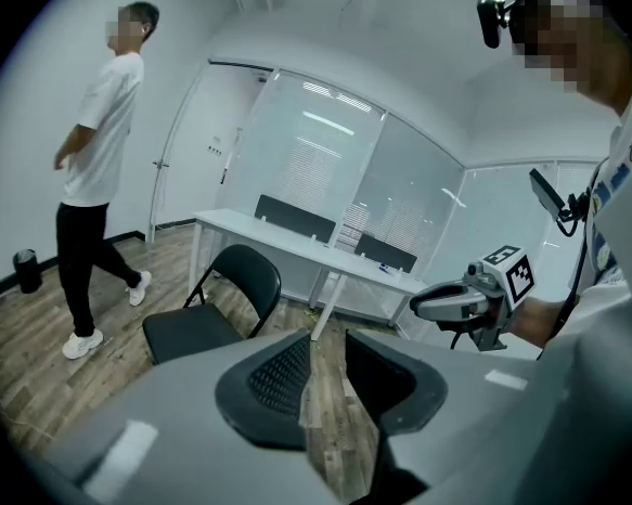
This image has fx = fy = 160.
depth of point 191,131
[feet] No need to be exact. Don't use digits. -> Six feet.
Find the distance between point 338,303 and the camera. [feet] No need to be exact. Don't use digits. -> Six feet.
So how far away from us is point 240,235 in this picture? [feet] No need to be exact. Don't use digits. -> Three feet.
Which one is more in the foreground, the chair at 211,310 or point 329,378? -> The chair at 211,310.
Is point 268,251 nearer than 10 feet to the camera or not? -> Yep.
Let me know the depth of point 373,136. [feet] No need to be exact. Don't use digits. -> Five feet.
